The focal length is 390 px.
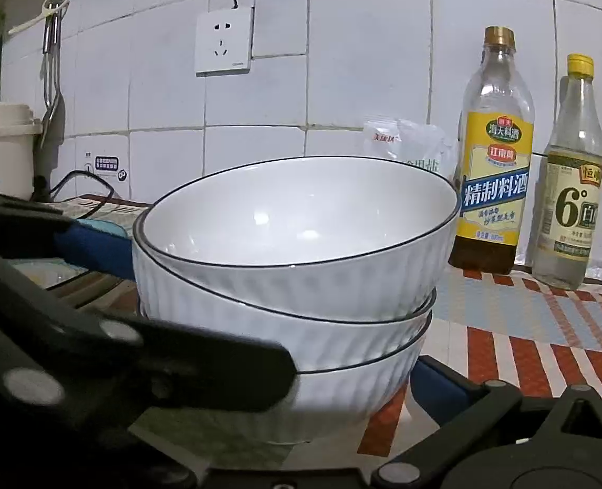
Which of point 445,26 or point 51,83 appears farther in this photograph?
point 51,83

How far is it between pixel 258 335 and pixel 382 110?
1.328 ft

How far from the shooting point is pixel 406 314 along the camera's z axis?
10.3 centimetres

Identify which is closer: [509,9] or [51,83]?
[509,9]

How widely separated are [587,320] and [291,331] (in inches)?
12.28

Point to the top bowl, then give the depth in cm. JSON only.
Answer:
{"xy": [300, 233], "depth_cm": 18.1}

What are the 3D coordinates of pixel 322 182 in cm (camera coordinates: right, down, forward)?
(1.0, -2.9, 18.1)

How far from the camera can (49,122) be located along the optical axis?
60.0 cm

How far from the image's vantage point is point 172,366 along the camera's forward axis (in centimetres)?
7.1

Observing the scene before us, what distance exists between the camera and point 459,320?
0.265 meters

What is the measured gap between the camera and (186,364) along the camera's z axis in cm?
7.3

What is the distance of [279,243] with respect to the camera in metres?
0.179

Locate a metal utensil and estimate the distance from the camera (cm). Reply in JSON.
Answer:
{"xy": [51, 66], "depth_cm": 60.0}

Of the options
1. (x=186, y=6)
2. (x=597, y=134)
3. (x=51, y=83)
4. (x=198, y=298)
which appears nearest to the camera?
(x=198, y=298)

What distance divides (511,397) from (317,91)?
440 millimetres

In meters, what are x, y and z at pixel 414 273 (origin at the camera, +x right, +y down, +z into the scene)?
(0.029, 0.007, 0.098)

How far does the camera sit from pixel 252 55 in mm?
474

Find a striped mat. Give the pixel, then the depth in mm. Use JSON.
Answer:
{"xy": [566, 364], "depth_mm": 206}

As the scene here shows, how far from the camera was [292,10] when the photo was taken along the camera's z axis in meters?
0.438

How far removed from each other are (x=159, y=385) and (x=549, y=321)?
307 millimetres
